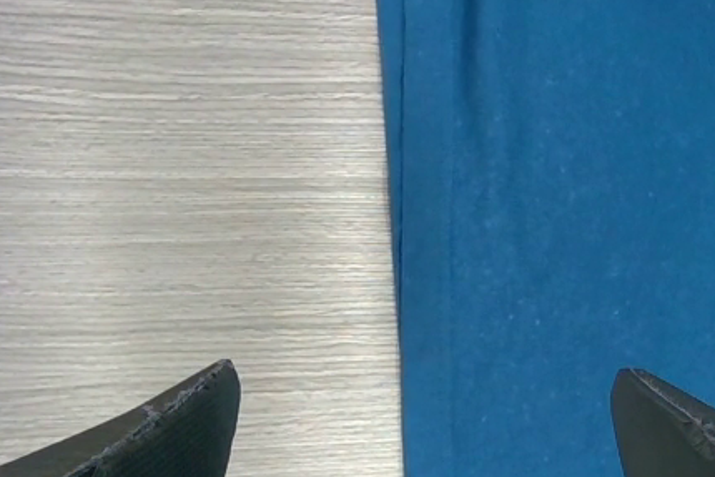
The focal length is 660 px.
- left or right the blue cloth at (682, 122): right
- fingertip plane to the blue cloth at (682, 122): 8.0 in
